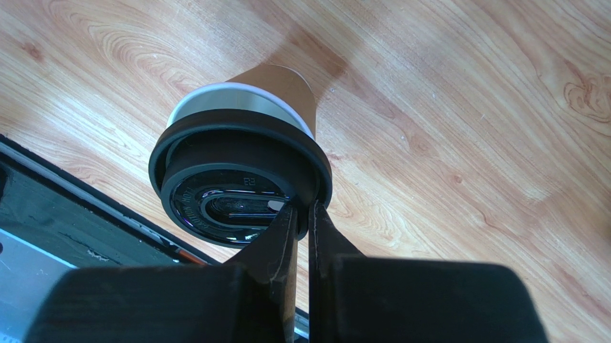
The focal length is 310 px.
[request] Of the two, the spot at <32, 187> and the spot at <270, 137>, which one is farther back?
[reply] The spot at <32, 187>.
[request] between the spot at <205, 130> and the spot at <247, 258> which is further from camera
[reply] The spot at <205, 130>.
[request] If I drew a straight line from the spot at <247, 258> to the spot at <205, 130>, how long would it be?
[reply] Roughly 71 mm.
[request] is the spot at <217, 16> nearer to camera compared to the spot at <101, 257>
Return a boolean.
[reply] True
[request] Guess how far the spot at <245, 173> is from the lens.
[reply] Roughly 132 mm.
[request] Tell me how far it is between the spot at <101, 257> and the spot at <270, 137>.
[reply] Roughly 383 mm.
